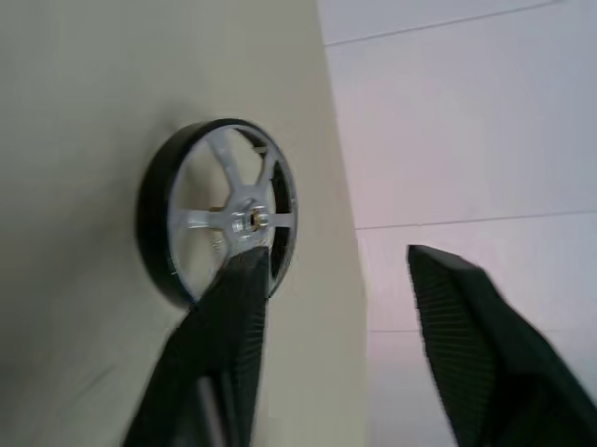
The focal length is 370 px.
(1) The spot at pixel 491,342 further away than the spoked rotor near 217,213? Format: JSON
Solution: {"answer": false}
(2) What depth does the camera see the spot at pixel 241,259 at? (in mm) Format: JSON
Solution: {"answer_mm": 87}
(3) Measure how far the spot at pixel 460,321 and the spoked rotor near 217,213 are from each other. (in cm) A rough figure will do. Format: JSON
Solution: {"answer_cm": 10}
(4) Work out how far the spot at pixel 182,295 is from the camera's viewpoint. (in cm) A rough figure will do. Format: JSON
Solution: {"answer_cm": 12}
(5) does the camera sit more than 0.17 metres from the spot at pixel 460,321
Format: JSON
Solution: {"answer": false}
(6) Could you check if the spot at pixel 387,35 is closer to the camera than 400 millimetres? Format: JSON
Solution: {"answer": false}
